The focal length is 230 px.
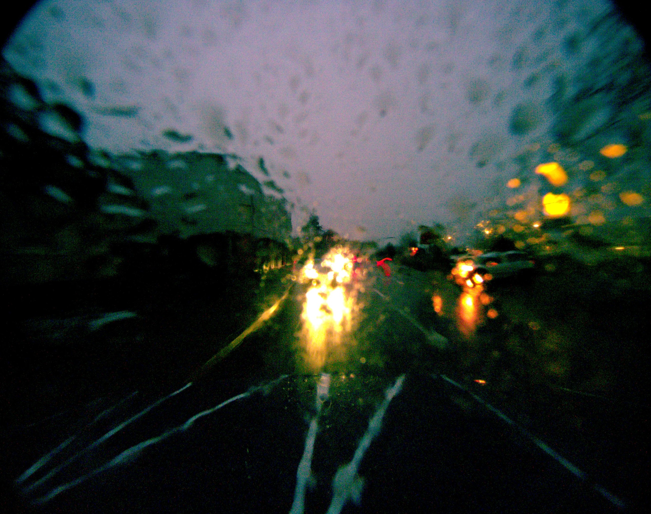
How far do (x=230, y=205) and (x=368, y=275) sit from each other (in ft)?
157

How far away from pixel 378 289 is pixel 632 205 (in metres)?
8.75

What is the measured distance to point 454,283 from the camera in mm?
12814

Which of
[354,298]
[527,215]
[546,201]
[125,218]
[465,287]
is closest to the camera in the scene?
[354,298]

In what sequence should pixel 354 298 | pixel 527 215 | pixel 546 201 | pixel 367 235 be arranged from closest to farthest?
1. pixel 354 298
2. pixel 546 201
3. pixel 527 215
4. pixel 367 235

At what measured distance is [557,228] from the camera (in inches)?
648

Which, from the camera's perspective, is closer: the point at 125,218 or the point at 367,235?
the point at 125,218

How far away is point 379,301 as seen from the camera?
853cm

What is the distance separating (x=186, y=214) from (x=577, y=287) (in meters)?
22.1

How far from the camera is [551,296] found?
900 centimetres

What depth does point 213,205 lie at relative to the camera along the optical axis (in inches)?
633

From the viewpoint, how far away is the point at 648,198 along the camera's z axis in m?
6.72

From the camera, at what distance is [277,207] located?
29.7 meters

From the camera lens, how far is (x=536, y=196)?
652 inches

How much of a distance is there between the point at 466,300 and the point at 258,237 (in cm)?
1814

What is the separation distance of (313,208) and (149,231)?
161 ft

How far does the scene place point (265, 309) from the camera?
23.3ft

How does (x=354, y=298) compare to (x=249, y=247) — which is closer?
(x=354, y=298)

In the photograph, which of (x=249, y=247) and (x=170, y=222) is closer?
(x=170, y=222)

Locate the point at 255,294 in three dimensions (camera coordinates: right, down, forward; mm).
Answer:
(-3191, 1574, 10222)

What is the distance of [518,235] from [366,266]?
41.3 metres

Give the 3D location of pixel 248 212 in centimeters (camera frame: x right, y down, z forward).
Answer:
(-706, -419, 2051)

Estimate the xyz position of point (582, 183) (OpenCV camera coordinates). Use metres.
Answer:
(6.42, -1.91, 5.75)
